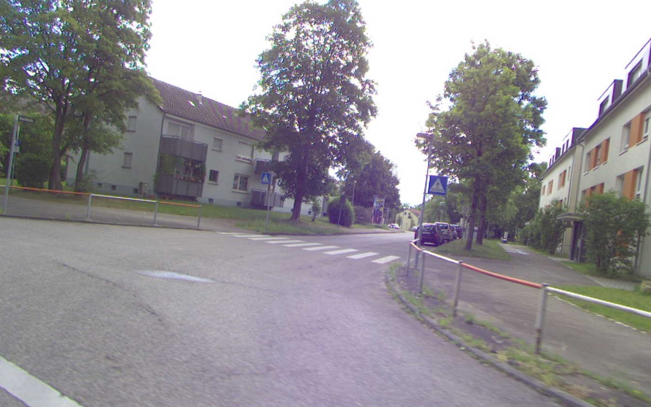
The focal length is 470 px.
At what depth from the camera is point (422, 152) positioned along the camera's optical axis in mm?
24823

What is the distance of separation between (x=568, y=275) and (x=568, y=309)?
8.78 metres

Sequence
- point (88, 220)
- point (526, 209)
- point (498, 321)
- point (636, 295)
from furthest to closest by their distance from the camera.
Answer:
1. point (526, 209)
2. point (88, 220)
3. point (636, 295)
4. point (498, 321)

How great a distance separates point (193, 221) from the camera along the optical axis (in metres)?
25.4

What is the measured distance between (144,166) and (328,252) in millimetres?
22521

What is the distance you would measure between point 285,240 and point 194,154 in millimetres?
17019

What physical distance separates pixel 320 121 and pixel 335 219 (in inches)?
494

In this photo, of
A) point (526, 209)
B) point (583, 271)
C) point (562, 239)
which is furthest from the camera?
point (526, 209)

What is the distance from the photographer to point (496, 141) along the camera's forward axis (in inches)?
900

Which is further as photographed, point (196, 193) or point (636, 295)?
point (196, 193)

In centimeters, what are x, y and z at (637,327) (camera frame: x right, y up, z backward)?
(592, -226, -844)

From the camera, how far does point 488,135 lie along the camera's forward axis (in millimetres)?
22470

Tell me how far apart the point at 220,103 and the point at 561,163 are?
3425 centimetres

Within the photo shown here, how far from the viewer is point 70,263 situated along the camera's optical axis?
9172mm

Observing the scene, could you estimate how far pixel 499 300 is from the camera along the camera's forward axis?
9937 millimetres

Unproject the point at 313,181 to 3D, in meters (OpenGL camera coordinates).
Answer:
(-0.90, 1.57, -36.47)

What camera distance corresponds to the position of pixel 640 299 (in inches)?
476

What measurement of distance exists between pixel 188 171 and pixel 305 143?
1018 cm

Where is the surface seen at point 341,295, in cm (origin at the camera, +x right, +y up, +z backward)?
(33, -172, -914)

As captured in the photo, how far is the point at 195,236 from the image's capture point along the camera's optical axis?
18539 millimetres

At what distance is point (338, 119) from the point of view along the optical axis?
33298 millimetres

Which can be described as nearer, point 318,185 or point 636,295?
point 636,295
